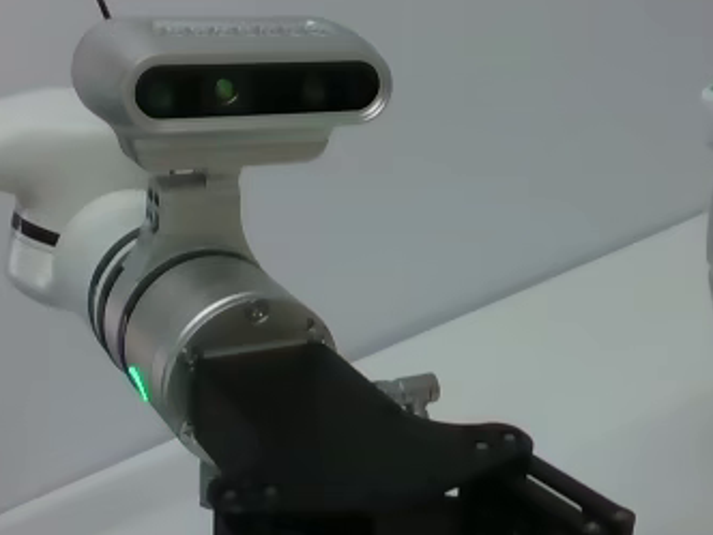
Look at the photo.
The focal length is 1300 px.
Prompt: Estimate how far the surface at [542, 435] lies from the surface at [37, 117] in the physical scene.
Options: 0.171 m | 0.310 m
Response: 0.310 m

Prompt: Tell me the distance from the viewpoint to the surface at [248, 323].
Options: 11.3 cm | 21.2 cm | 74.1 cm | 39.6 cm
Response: 39.6 cm

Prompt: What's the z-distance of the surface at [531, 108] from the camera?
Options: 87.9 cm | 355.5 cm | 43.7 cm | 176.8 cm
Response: 87.9 cm

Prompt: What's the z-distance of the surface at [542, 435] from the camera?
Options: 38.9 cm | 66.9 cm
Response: 66.9 cm

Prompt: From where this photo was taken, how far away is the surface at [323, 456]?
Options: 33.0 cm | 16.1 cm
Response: 33.0 cm

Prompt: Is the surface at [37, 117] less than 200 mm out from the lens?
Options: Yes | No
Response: No

